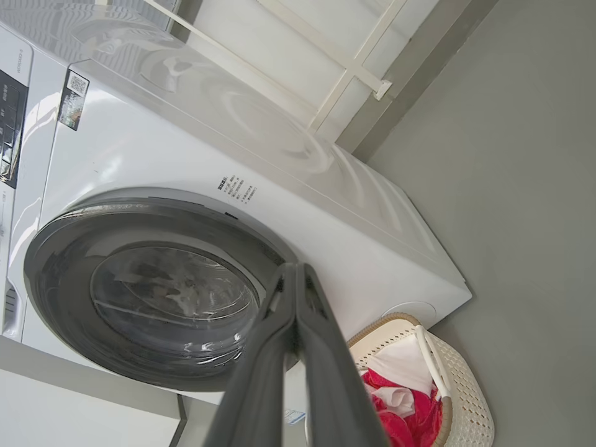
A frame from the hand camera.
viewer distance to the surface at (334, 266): 19.8 inches
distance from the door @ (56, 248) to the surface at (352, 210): 17.8 inches
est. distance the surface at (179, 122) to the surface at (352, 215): 11.2 inches
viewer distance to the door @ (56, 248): 16.4 inches
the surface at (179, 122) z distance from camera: 15.4 inches
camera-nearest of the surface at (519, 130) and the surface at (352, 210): the surface at (352, 210)
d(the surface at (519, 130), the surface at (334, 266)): 21.0 inches
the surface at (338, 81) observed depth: 50.7 inches
